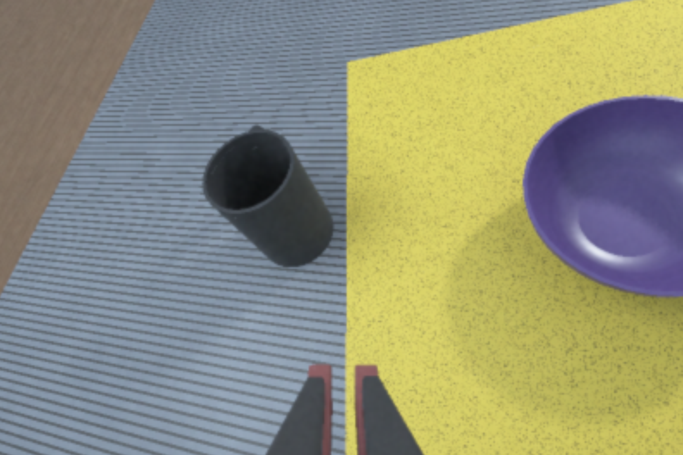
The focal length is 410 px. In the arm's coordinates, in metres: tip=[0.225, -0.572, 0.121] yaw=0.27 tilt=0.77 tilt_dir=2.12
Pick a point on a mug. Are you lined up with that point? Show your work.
Mug: pixel (254, 178)
Going straight down, the gripper lands at: (412, 418)
Error right in the image ≈ -0.123 m
Error up in the image ≈ 0.209 m
Image right, in the arm's axes = (cos(yaw), sin(yaw)) = (cos(0.27), sin(0.27)) = (0.964, 0.267)
Image up, in the arm's axes = (-sin(yaw), cos(yaw)) = (-0.267, 0.964)
Move = error right · image right + error up · image up = -0.123 · (0.964, 0.267) + 0.209 · (-0.267, 0.964) = (-0.174, 0.169) m
Target = tip + move = (0.225, -0.572) + (-0.174, 0.169) = (0.051, -0.403) m
Distance to move = √((-0.174)² + 0.169²) = 0.243 m
Lined up (within 0.02 m)? 0.243 ≥ 0.02, so no
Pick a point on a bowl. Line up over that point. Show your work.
Bowl: pixel (657, 195)
Going straight down, the gripper lands at: (412, 418)
Error right in the image ≈ 0.213 m
Error up in the image ≈ 0.162 m
Image right, in the arm's axes = (cos(yaw), sin(yaw)) = (cos(0.27), sin(0.27)) = (0.964, 0.267)
Image up, in the arm's axes = (-sin(yaw), cos(yaw)) = (-0.267, 0.964)
Move = error right · image right + error up · image up = 0.213 · (0.964, 0.267) + 0.162 · (-0.267, 0.964) = (0.162, 0.213) m
Target = tip + move = (0.225, -0.572) + (0.162, 0.213) = (0.387, -0.359) m
Distance to move = √(0.162² + 0.213²) = 0.268 m
Lined up before moving (within 0.02 m)? 0.268 ≥ 0.02, so no
